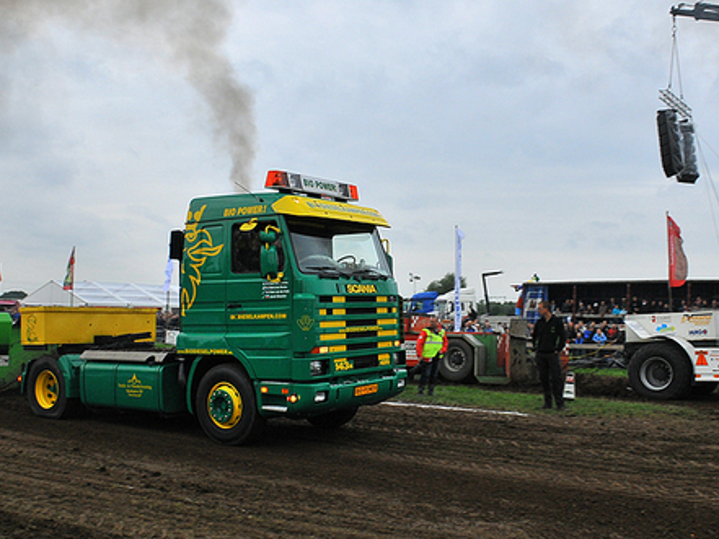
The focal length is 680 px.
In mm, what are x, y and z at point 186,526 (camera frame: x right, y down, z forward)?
(-1328, 1981, 5154)

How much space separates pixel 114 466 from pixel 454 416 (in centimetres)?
548

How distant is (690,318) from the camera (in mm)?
13012

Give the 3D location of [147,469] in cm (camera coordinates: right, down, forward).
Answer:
(-221, 209, 700)

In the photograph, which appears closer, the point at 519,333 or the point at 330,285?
the point at 330,285

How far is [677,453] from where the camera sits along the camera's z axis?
25.8ft

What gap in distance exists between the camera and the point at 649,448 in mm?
8132

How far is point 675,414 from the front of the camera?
11141 millimetres

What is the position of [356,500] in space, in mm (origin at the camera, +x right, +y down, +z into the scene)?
(-29, 2036, 5897)

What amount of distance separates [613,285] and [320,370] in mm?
21455

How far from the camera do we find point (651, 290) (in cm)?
2638

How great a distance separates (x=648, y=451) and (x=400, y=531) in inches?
166

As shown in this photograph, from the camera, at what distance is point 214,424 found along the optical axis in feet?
27.2

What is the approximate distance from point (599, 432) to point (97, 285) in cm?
3608

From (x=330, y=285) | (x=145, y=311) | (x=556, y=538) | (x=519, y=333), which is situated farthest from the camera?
(x=519, y=333)

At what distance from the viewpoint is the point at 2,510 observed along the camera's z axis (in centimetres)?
553

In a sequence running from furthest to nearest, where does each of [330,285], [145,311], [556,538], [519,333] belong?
[519,333] → [145,311] → [330,285] → [556,538]

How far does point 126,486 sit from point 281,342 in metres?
2.20

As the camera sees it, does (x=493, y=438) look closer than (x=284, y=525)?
No

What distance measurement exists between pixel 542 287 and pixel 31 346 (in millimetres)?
20576

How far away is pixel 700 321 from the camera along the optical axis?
12.9 m

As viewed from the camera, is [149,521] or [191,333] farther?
[191,333]

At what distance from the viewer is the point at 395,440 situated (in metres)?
8.67
